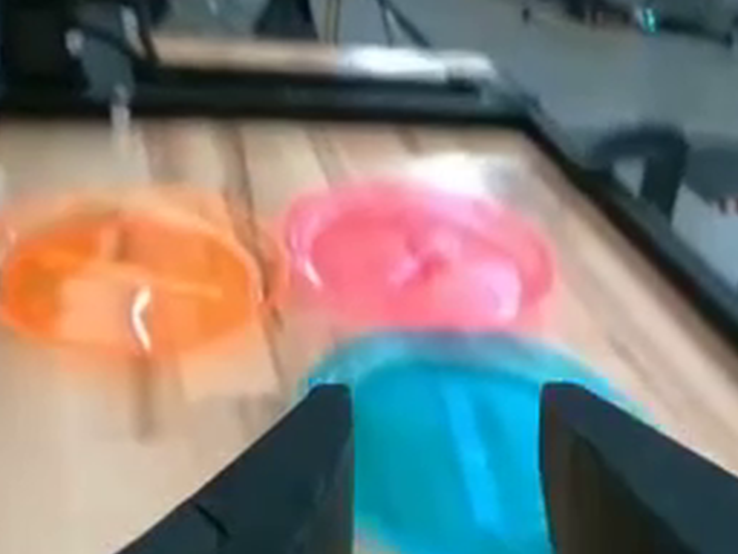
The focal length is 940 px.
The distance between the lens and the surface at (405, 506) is 37.1 cm.
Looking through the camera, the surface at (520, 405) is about 43.9 cm away.
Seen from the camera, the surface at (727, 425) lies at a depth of 45.2 cm.
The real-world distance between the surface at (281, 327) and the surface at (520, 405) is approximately 12.3 cm.
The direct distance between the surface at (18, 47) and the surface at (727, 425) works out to 49.6 cm.
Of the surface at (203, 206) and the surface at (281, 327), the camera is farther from the surface at (203, 206).
